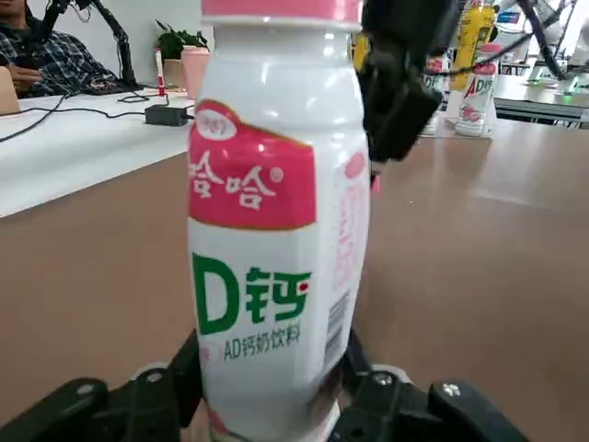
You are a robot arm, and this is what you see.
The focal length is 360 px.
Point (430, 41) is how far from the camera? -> 228 mm
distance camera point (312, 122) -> 80 mm
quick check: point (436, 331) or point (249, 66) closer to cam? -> point (249, 66)
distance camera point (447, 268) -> 328 mm
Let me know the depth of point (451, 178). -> 564 mm
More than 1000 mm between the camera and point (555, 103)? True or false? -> true
